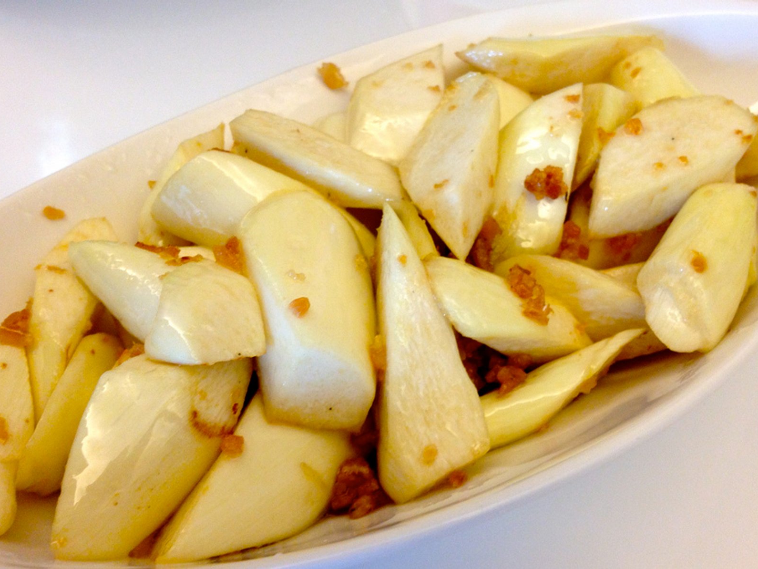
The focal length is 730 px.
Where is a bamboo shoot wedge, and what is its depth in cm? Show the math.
Location: (421, 377)
Edges: (391, 209), (432, 484)
Size in the image = sqrt((432 - 391)**2 + (484 - 209)**2) = 278 px
Real size ~ 5.8 cm
Distance = focal length * real size / size in the image = 730 * 5.8 / 278 = 15.2 cm
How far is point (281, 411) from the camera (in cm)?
15.2
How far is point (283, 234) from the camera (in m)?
0.156
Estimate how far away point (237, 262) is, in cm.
15.7
